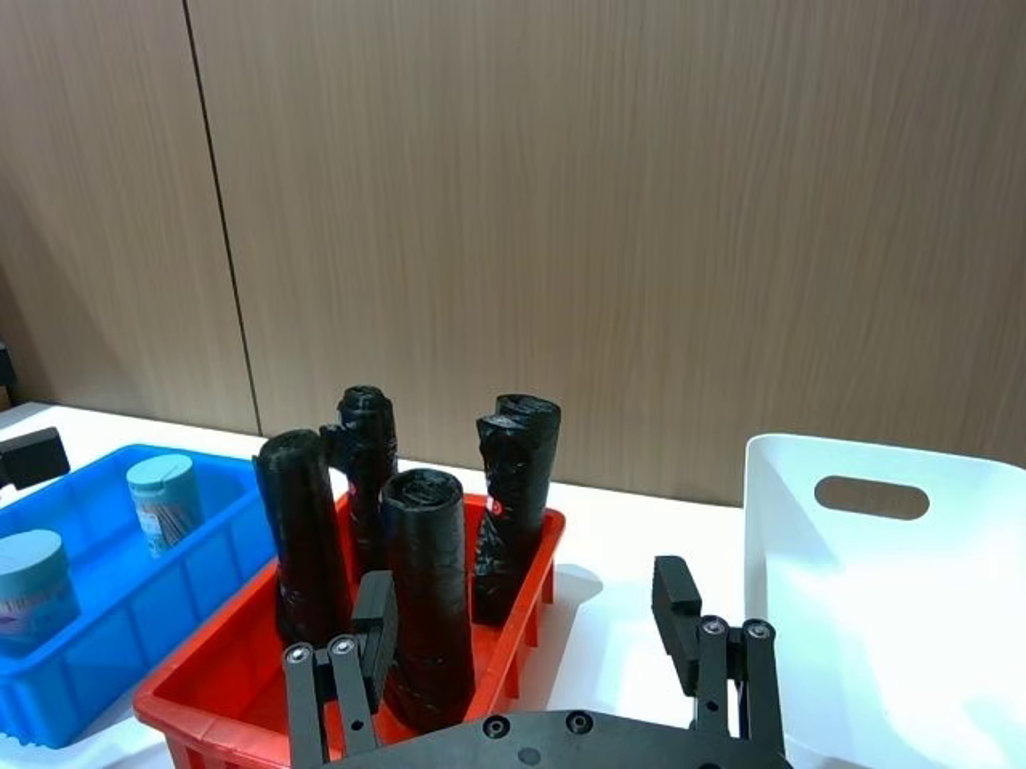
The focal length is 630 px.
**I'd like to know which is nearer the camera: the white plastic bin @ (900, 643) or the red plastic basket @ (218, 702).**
the red plastic basket

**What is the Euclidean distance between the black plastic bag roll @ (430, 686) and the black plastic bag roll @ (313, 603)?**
about 0.096 meters

